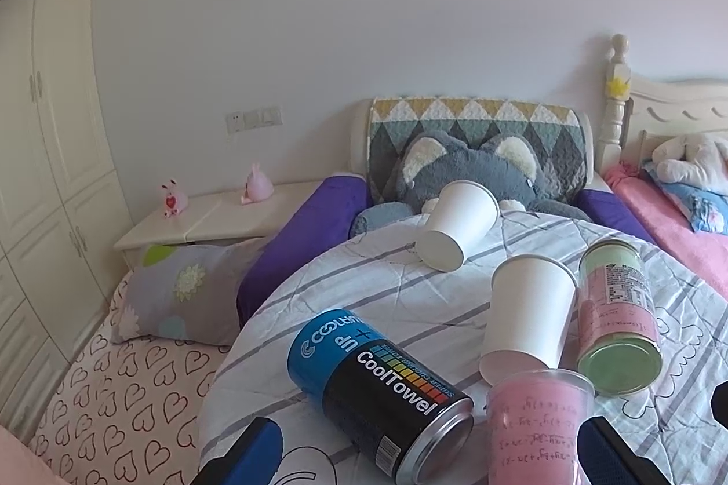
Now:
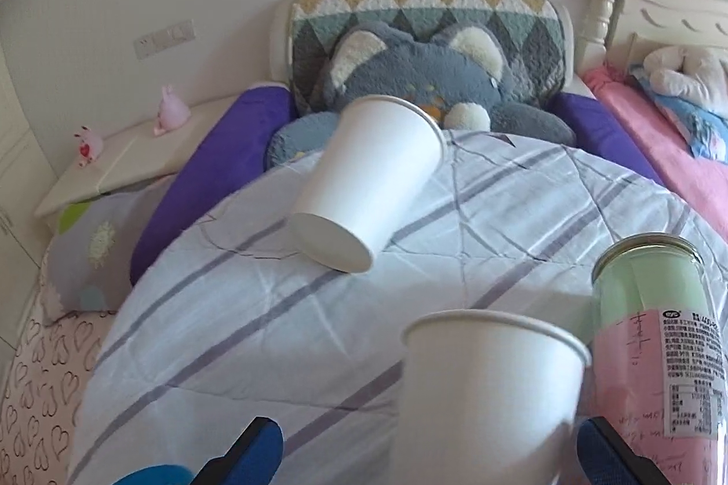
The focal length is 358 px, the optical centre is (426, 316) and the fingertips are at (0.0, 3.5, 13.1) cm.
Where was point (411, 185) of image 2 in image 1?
[481, 229]
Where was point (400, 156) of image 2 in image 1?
[475, 215]
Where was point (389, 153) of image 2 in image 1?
[471, 212]
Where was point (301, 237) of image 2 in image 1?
[422, 251]
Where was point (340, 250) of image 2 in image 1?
[444, 258]
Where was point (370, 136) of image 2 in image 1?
[460, 202]
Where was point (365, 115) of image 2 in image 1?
[457, 189]
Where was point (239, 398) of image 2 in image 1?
[386, 320]
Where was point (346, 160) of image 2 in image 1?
[450, 212]
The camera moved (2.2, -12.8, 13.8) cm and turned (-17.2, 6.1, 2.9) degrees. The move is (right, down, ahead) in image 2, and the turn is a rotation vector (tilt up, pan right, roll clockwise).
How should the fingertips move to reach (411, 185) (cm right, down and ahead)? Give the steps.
Match in image 1: (481, 229)
Lens distortion: small
With the camera's turn undone = (481, 229) rotated by (17.2, -6.1, -2.9) degrees = (439, 102)
Disparity in y = 102 - 185 = -83 px
Pixels from centre = 102 - 316 = -214 px
Depth = (focal length * move down - pixels from centre * move ahead) / disparity = (358 * (-12.8) - (-214) * 13.8) / (-83) = (-4582.4 - (-2953.2)) / (-83) = -1629.2 / (-83) = 19.6 cm
Right of the camera ~ -0.9 cm
Down from the camera ~ -7.6 cm
Offset = (right, down, depth) - fingertips = (-0.9, -7.6, 19.6) - (0.0, 3.5, 13.1) = (-0.9, -11.1, 6.5) cm
Between the fingers? no
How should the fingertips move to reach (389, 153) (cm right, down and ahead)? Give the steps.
Match in image 1: (471, 212)
Lens distortion: small
With the camera's turn undone = (471, 212) rotated by (17.2, -6.1, -2.9) degrees = (427, 80)
Disparity in y = 80 - 153 = -73 px
Pixels from centre = 80 - 316 = -236 px
Depth = (focal length * move down - pixels from centre * move ahead) / disparity = (358 * (-12.8) - (-236) * 13.8) / (-73) = (-4582.4 - (-3256.8)) / (-73) = -1325.6 / (-73) = 18.2 cm
Right of the camera ~ -2.1 cm
Down from the camera ~ -8.9 cm
Offset = (right, down, depth) - fingertips = (-2.1, -8.9, 18.2) - (0.0, 3.5, 13.1) = (-2.1, -12.4, 5.1) cm
Between the fingers? no
